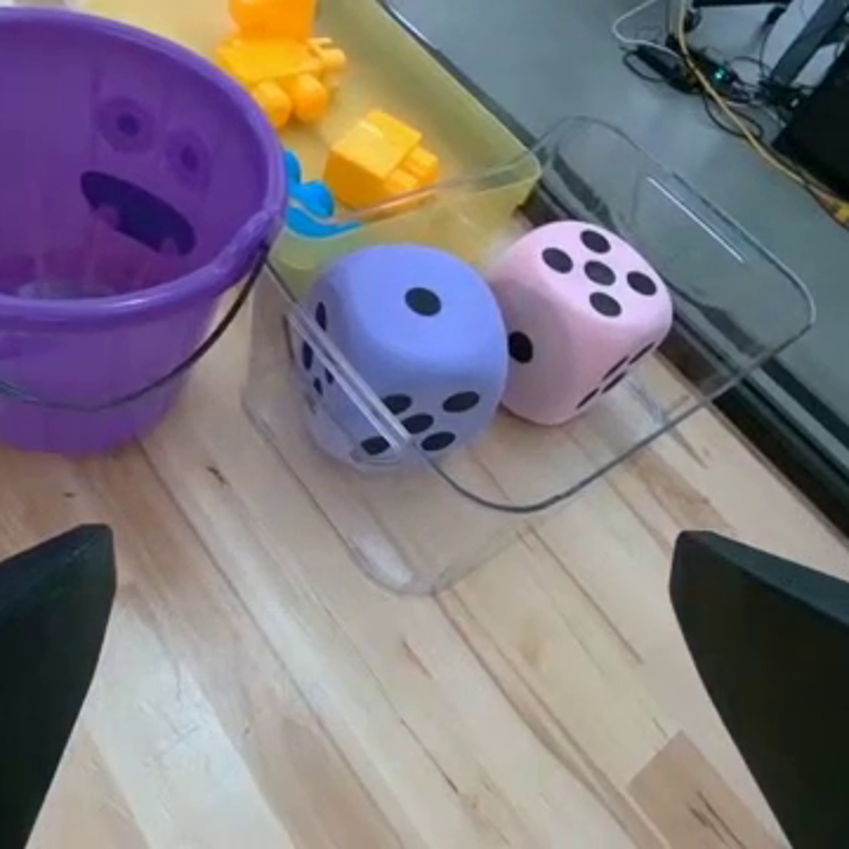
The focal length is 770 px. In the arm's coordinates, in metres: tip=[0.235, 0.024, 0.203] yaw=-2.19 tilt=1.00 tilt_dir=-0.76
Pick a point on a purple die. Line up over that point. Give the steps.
Purple die: pixel (392, 354)
Where the gripper would land: (226, 819)
Offset right in the picture ≈ 0.047 m
Offset up in the picture ≈ 0.165 m
Picture right, in the arm's axes = (cos(yaw), sin(yaw)) = (cos(-2.19), sin(-2.19)) = (-0.580, -0.814)
Picture up, in the arm's axes = (-sin(yaw), cos(yaw)) = (0.814, -0.580)
Move = offset right × picture right + offset up × picture up = 0.047 × (-0.580, -0.814) + 0.165 × (0.814, -0.580) = (0.107, -0.134) m
New position = tip + move = (0.235, 0.024) + (0.107, -0.134) = (0.342, -0.110) m
Length of the move = √(0.107² + (-0.134)²) = 0.171 m
Lined up before the move (within 0.02 m)? 0.171 ≥ 0.02, so no
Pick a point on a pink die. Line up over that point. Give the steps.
Pink die: pixel (586, 319)
Where the gripper would land: (226, 819)
Offset right in the picture ≈ 0.147 m
Offset up in the picture ≈ 0.209 m
Picture right, in the arm's axes = (cos(yaw), sin(yaw)) = (cos(-2.19), sin(-2.19)) = (-0.580, -0.814)
Picture up, in the arm's axes = (-sin(yaw), cos(yaw)) = (0.814, -0.580)
Move = offset right × picture right + offset up × picture up = 0.147 × (-0.580, -0.814) + 0.209 × (0.814, -0.580) = (0.085, -0.241) m
New position = tip + move = (0.235, 0.024) + (0.085, -0.241) = (0.320, -0.217) m
Length of the move = √(0.085² + (-0.241)²) = 0.256 m
Lined up before the move (within 0.02 m)? 0.256 ≥ 0.02, so no
